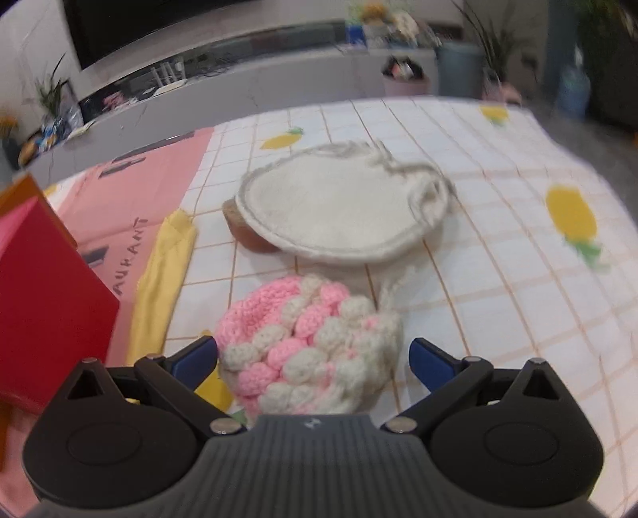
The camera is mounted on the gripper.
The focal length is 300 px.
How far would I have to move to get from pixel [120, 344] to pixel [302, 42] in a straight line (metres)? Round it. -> 1.78m
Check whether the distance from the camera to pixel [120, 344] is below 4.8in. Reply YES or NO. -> NO
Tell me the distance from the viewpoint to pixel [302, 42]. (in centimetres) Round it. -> 134cm
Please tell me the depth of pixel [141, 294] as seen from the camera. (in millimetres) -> 194mm
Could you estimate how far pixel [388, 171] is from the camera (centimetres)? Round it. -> 20cm
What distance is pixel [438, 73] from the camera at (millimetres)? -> 1212mm
